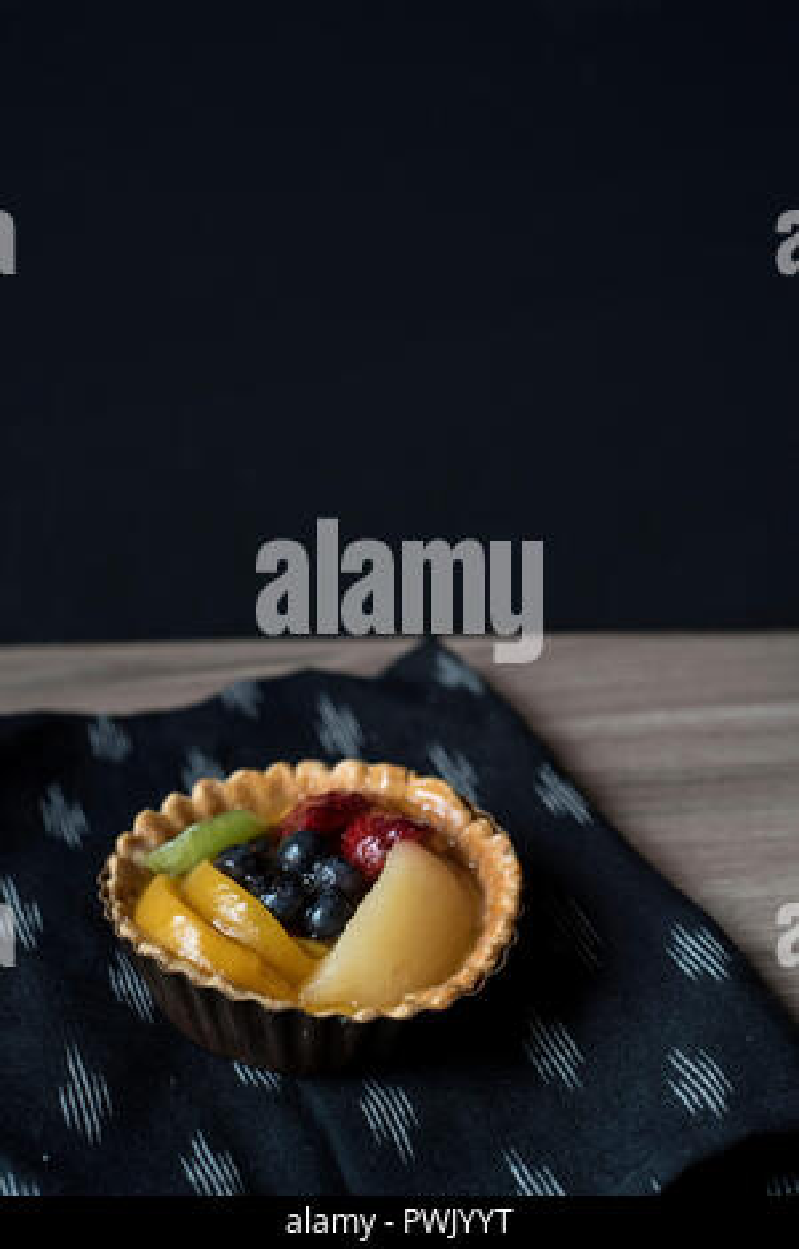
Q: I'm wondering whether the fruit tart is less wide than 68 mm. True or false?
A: False
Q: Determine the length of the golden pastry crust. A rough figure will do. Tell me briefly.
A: close to 107 mm
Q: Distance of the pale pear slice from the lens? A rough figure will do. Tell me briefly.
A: Maybe 570 mm.
